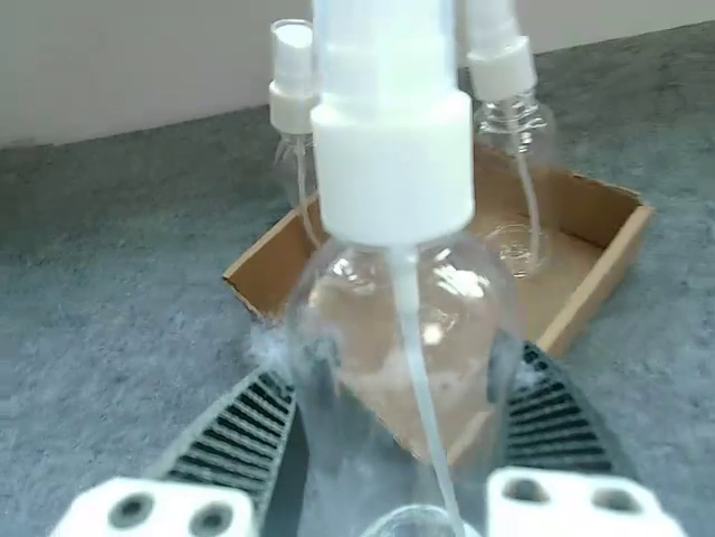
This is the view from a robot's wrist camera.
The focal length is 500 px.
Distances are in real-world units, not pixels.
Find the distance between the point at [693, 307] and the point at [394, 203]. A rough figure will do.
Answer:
22 centimetres.
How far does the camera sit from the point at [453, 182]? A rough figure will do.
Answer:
7 centimetres.
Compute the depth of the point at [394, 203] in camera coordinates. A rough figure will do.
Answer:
7 centimetres.
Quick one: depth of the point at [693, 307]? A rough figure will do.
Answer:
24 centimetres.
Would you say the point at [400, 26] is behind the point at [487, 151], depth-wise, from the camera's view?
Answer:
Nope.
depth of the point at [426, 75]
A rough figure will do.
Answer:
7 centimetres.
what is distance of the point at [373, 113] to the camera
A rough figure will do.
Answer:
7 centimetres.
